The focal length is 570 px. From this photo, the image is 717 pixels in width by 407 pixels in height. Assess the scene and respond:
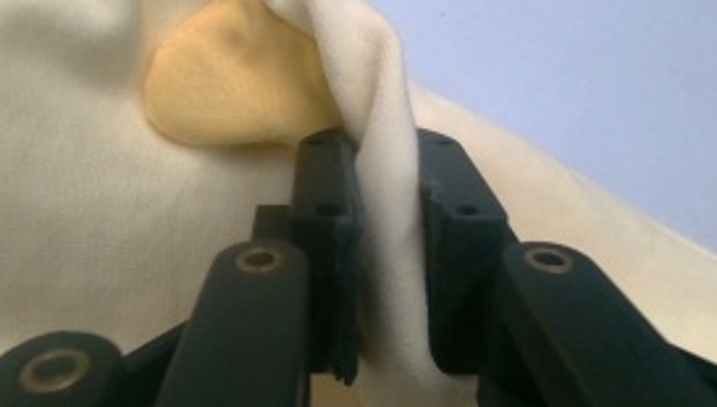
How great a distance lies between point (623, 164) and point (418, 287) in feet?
0.39

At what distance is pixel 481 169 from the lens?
0.472ft

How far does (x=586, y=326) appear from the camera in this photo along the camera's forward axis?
68mm

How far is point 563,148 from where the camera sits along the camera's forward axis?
0.18 metres

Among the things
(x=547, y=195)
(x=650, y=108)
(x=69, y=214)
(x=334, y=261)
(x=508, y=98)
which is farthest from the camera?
(x=650, y=108)

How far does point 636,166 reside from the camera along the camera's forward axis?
0.18m

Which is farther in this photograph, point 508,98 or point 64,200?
point 508,98

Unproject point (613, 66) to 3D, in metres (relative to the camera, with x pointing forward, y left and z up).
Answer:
(0.197, -0.085, 0.046)

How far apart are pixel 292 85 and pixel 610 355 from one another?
0.08 meters

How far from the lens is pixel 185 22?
0.411 feet

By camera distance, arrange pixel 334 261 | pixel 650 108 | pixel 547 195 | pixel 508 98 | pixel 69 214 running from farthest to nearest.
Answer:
1. pixel 650 108
2. pixel 508 98
3. pixel 547 195
4. pixel 69 214
5. pixel 334 261

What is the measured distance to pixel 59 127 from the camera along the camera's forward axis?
111mm

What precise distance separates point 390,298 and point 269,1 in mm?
61

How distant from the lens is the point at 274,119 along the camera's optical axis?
119 millimetres

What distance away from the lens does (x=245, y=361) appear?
6.1 cm

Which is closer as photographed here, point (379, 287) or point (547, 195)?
point (379, 287)

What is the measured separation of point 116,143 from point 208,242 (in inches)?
1.09

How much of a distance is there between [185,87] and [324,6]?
3.4cm

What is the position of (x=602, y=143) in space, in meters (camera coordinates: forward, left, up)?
(0.183, -0.076, 0.019)

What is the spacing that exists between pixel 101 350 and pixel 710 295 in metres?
0.16

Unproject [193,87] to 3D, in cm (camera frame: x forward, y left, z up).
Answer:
(11.8, 3.4, 2.4)

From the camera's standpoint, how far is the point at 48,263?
0.11m

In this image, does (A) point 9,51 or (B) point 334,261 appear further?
(A) point 9,51
